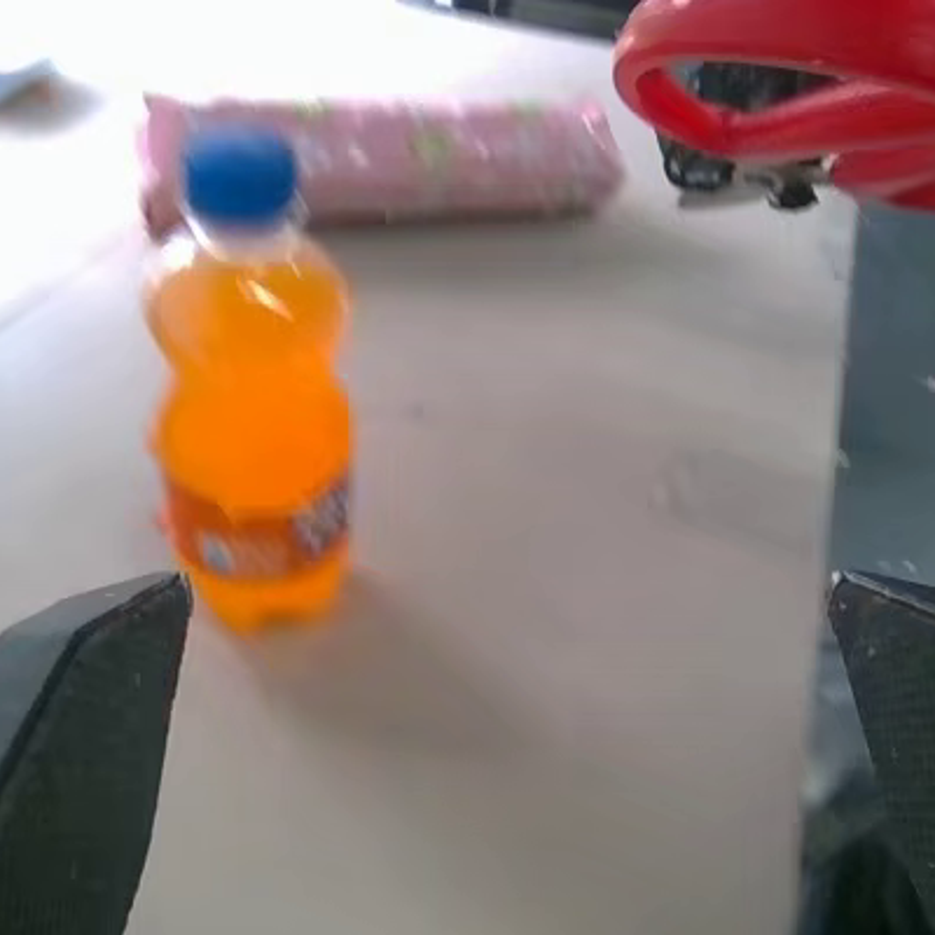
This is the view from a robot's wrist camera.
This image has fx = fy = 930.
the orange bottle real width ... 5 cm
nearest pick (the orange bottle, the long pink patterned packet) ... the orange bottle
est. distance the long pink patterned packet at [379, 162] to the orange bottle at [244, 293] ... 29 cm
